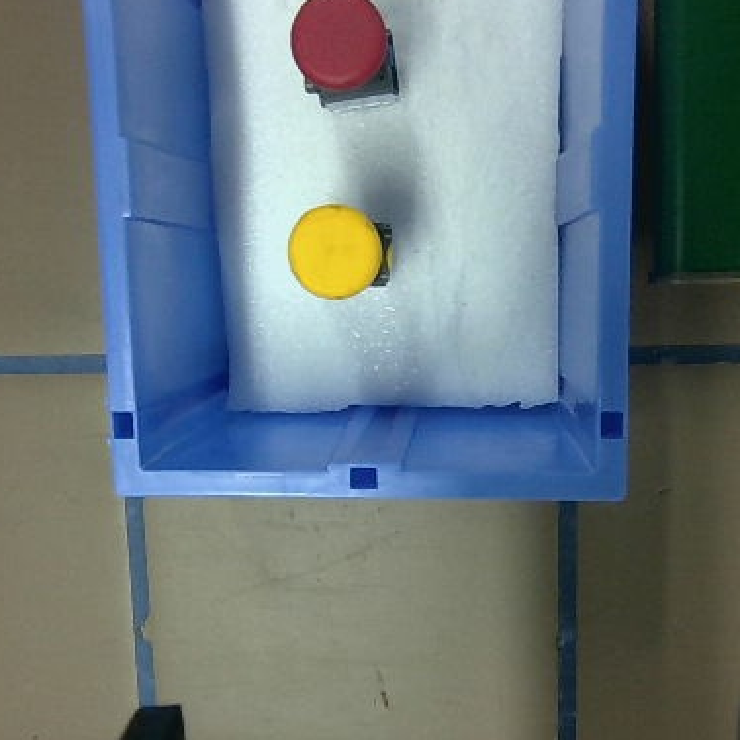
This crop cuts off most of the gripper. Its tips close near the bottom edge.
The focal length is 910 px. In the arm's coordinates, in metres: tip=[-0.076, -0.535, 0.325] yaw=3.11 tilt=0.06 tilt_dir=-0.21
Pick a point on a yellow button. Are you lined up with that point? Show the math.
Yellow button: pixel (333, 241)
Spot straight below the gripper: (453, 499)
Error right in the image ~ -0.046 m
Error up in the image ~ 0.102 m
Image right, in the arm's axes = (cos(yaw), sin(yaw)) = (cos(3.11), sin(3.11)) = (-1.000, 0.032)
Image up, in the arm's axes = (-sin(yaw), cos(yaw)) = (-0.032, -1.000)
Move = error right * image right + error up * image up = -0.046 * (-1.000, 0.032) + 0.102 * (-0.032, -1.000) = (0.043, -0.103) m
New position = tip + move = (-0.076, -0.535) + (0.043, -0.103) = (-0.033, -0.638) m
Length of the move = sqrt(0.043**2 + (-0.103)**2) = 0.112 m
Lined up (within 0.02 m)? 0.112 >= 0.02, so no
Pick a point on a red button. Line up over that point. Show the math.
Red button: pixel (337, 26)
Spot straight below the gripper: (453, 499)
Error right in the image ~ -0.043 m
Error up in the image ~ 0.185 m
Image right, in the arm's axes = (cos(yaw), sin(yaw)) = (cos(3.11), sin(3.11)) = (-1.000, 0.032)
Image up, in the arm's axes = (-sin(yaw), cos(yaw)) = (-0.032, -1.000)
Move = error right * image right + error up * image up = -0.043 * (-1.000, 0.032) + 0.185 * (-0.032, -1.000) = (0.037, -0.186) m
New position = tip + move = (-0.076, -0.535) + (0.037, -0.186) = (-0.039, -0.721) m
Length of the move = sqrt(0.037**2 + (-0.186)**2) = 0.190 m
Lined up to begin with (within 0.02 m)? 0.190 >= 0.02, so no
